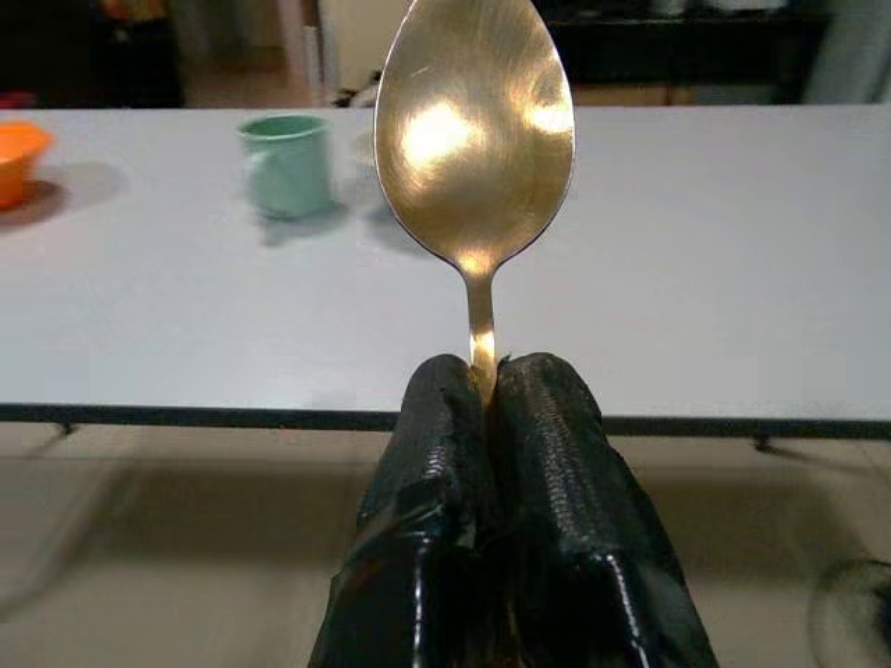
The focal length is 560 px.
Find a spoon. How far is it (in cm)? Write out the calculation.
Pixel: (475, 124)
Opposite edges: (390, 203), (560, 203)
Size in the image = 560 - 390 = 170 px
Real size ≈ 3.6 cm
Distance = focal length × real size / size in the image = 560 × 3.6 / 170 = 11.9 cm
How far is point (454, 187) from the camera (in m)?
0.119
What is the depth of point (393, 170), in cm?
11.9
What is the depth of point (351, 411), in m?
0.296
